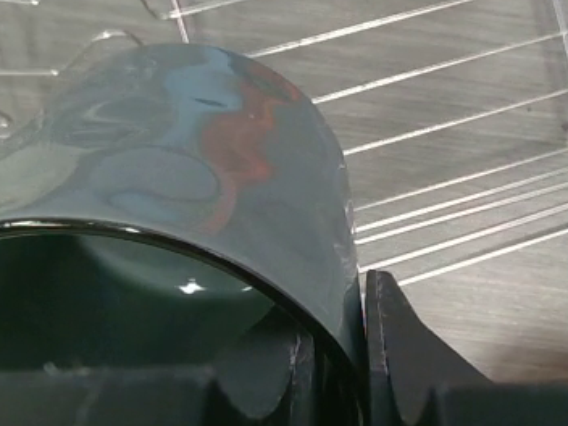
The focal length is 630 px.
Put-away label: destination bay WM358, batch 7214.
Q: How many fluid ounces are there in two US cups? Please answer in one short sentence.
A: There are 16 US fluid ounces in two US cups.
Q: I'm trying to tell which is farther from the camera, the spot at pixel <313, 257> or the dish rack @ <551, 129>.
A: the dish rack @ <551, 129>
Q: The dark grey mug @ <149, 160> is less than 7 cm from camera, true?
A: no
Q: What depth does the camera see the spot at pixel <438, 107> at, in centimeters?
A: ~34.8 cm
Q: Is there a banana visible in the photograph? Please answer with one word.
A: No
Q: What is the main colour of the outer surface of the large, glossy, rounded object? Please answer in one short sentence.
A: Its outer surface is mainly grey.
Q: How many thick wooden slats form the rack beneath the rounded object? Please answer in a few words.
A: None; it has thin wires.
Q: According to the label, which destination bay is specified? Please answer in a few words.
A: Bay WM358
Q: What's the distance to the spot at pixel <58, 320> from the camera position, in centimeters?
A: ~14.7 cm
